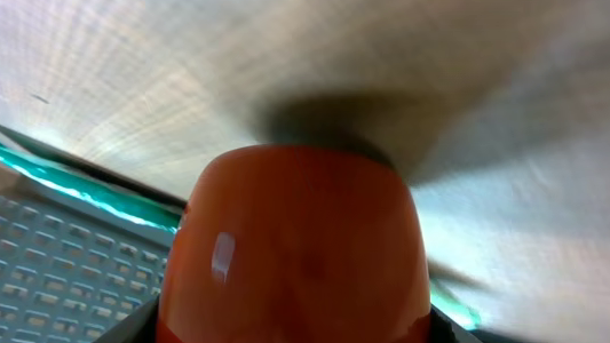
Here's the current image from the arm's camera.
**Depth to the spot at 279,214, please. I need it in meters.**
About 0.072 meters.

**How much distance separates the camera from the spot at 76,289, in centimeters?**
About 46.4 centimeters.

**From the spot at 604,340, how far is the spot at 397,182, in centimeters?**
About 19.0 centimeters.

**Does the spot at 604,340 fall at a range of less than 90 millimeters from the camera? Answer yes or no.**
No.

